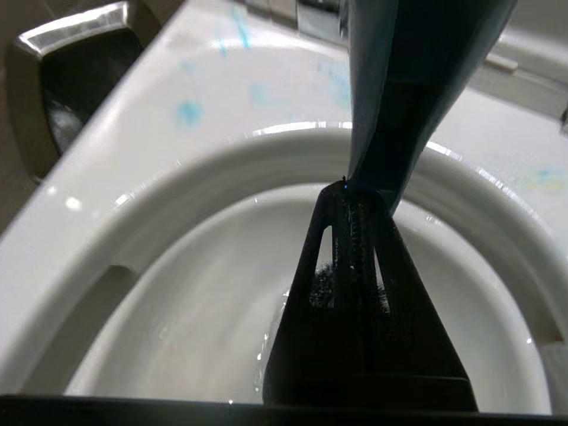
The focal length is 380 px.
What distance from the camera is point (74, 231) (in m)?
0.21

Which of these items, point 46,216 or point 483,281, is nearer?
point 46,216

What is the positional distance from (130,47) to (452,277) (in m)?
0.45

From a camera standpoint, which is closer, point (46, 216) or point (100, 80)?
point (46, 216)

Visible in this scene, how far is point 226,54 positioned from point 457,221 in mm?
189

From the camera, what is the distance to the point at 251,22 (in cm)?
25.8

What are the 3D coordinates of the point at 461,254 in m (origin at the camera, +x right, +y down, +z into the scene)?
(0.125, 0.029, 0.258)

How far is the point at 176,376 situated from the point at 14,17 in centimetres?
45.2

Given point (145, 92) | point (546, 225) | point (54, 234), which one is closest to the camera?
point (546, 225)

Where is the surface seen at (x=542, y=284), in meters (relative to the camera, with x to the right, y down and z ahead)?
(0.148, 0.041, 0.203)

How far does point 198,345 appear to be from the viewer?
1.010ft

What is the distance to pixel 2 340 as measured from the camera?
19.4 centimetres

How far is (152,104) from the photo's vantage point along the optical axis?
0.24 meters

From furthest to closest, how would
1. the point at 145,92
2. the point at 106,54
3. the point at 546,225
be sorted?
1. the point at 106,54
2. the point at 145,92
3. the point at 546,225

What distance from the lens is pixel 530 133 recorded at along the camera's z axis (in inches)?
8.14

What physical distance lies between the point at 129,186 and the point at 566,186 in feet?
0.80

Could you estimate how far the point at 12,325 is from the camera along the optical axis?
0.20 metres

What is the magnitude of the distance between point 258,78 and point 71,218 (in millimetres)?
135

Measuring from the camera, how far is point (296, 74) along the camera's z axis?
0.24m

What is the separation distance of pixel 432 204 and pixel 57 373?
0.828ft

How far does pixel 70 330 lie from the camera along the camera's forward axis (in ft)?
0.73

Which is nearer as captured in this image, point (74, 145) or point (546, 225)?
point (546, 225)

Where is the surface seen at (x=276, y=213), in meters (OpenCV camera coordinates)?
(-0.005, 0.001, 0.291)
